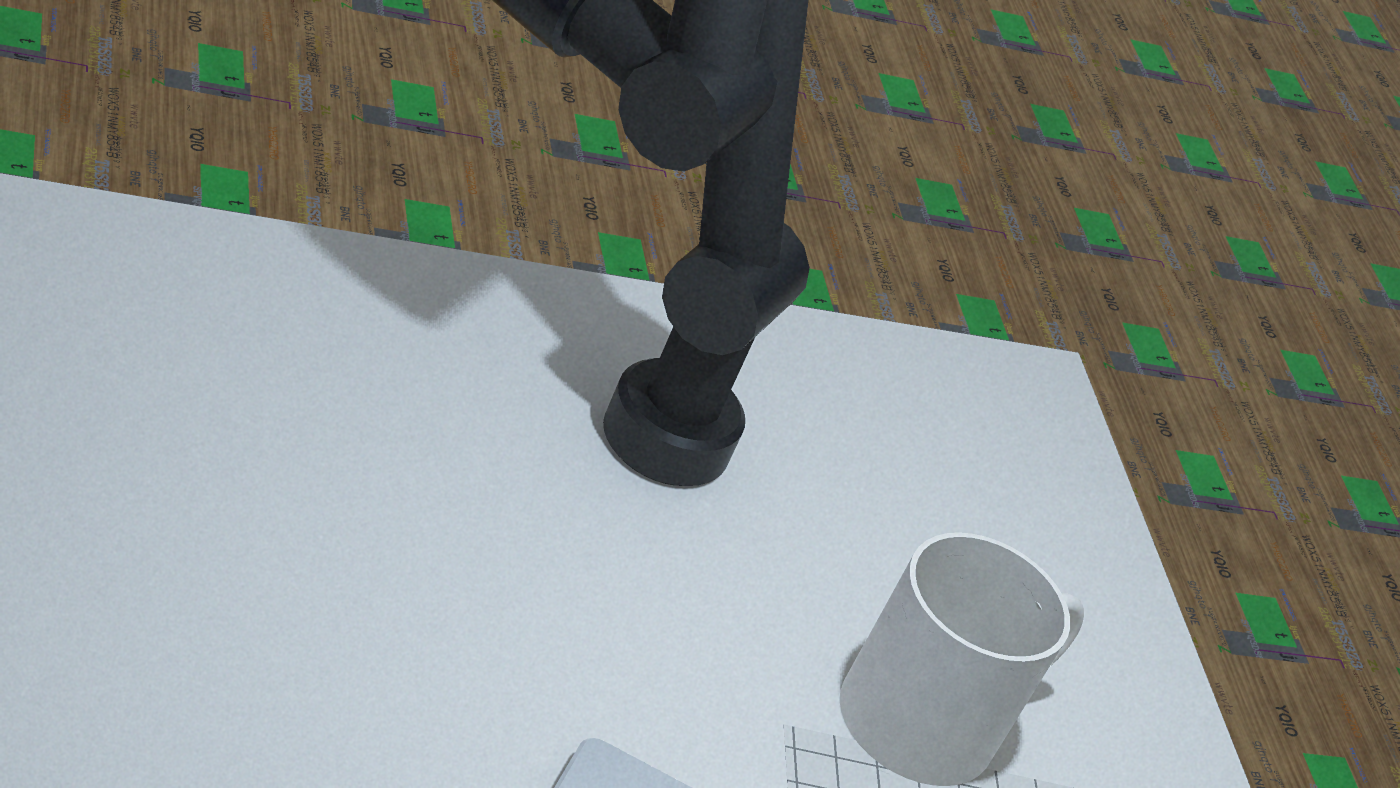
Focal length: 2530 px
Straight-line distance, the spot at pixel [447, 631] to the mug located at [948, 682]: 0.25 m.
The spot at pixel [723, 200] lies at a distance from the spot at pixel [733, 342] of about 0.08 m.
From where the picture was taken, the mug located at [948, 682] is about 1.24 m away.
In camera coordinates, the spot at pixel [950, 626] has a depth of 1.33 m.
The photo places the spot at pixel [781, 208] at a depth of 1.31 m.
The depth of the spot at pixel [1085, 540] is 1.48 m.
